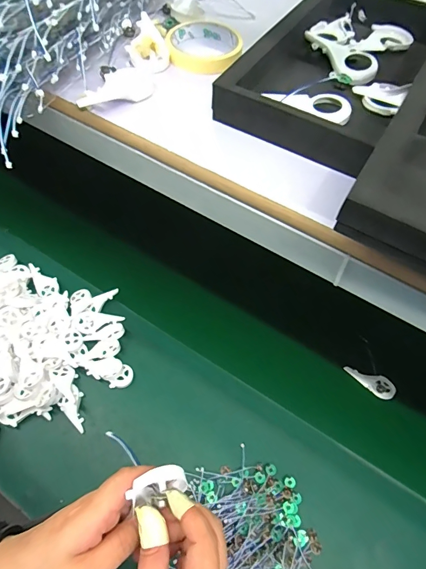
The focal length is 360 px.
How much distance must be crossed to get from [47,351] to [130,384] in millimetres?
171

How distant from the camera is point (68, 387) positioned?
25.61 inches

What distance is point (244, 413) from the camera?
26.06 inches

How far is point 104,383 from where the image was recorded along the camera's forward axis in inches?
26.54

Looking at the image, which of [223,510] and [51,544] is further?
[223,510]

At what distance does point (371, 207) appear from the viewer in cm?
23.5

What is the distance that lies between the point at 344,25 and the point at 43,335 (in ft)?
2.260

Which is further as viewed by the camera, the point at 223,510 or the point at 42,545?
the point at 223,510

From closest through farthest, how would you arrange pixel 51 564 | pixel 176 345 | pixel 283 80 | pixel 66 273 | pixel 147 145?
1. pixel 51 564
2. pixel 147 145
3. pixel 283 80
4. pixel 176 345
5. pixel 66 273

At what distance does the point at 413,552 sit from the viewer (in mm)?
561

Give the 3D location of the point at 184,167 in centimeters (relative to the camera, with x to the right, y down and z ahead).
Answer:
(-2.9, -11.2, 35.7)

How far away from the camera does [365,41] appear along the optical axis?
0.448 meters

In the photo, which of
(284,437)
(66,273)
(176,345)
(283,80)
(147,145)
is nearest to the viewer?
(147,145)

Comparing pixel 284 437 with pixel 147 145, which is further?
pixel 284 437

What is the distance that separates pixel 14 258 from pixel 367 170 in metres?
0.781

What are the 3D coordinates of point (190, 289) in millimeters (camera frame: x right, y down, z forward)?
(-62, 18, 971)

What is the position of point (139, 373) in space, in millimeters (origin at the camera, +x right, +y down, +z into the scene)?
(-144, 175, 690)

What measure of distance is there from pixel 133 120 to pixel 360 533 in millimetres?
686

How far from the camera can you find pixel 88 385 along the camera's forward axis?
2.195 ft

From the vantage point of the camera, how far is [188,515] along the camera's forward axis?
0.858ft

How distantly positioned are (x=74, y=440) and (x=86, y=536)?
1.354 feet

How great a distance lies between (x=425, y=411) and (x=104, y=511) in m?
0.739

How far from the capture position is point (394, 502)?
0.590m
